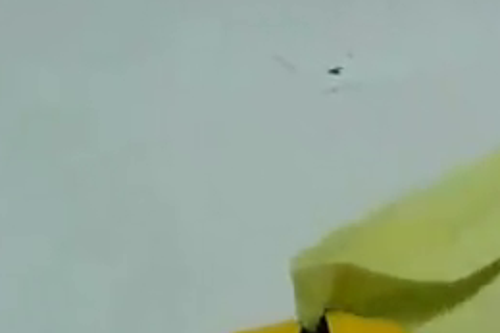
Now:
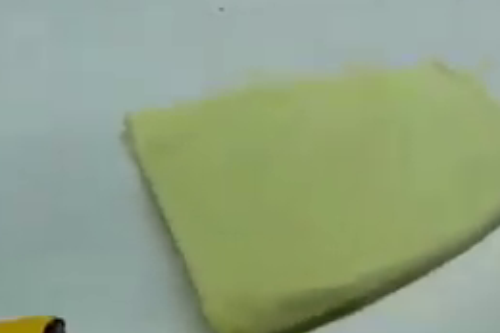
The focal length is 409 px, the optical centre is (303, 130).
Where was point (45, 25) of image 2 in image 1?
[17, 111]
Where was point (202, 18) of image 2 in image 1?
[309, 94]
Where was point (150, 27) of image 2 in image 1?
[225, 120]
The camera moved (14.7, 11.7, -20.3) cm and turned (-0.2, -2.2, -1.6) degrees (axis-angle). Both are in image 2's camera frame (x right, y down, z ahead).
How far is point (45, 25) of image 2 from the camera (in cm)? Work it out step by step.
Same point in image 1: (17, 111)
Lens distortion: too large to triangulate
Depth by eye ~ 44.6 cm
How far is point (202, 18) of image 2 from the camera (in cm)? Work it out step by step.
Same point in image 1: (309, 94)
Lens distortion: too large to triangulate
Depth by eye ~ 50.5 cm
